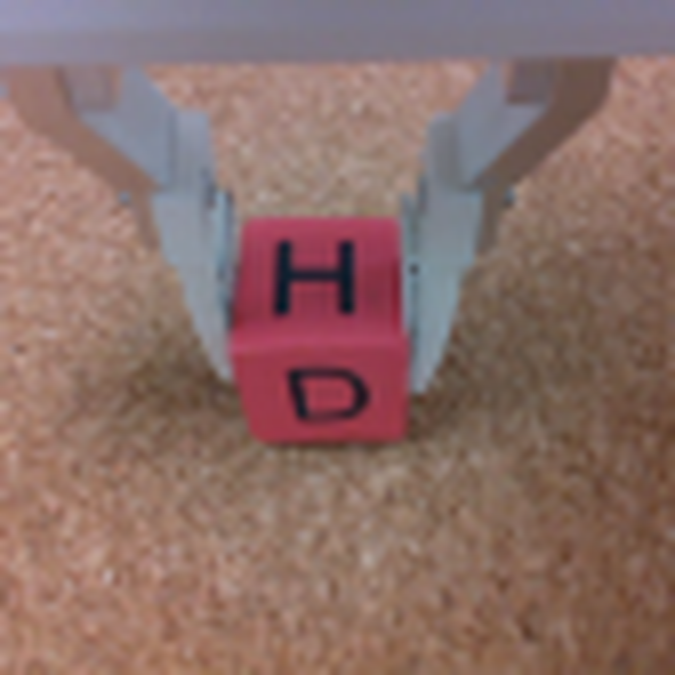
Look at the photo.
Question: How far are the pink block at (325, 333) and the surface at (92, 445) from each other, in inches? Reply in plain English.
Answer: The actual distance between the pink block at (325, 333) and the surface at (92, 445) is close to 2.8 in.

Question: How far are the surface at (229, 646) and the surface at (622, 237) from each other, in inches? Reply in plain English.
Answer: The actual distance between the surface at (229, 646) and the surface at (622, 237) is close to 5.6 in.

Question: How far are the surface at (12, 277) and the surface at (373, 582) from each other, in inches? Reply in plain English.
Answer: The actual distance between the surface at (12, 277) and the surface at (373, 582) is close to 5.4 in.

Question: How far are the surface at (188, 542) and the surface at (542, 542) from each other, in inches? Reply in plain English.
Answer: The actual distance between the surface at (188, 542) and the surface at (542, 542) is close to 2.9 in.

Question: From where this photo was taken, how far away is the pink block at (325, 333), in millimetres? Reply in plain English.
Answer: The pink block at (325, 333) sits 168 mm from the camera.

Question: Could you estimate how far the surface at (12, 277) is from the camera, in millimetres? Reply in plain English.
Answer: Along the camera's viewing axis, the surface at (12, 277) is 240 mm out.

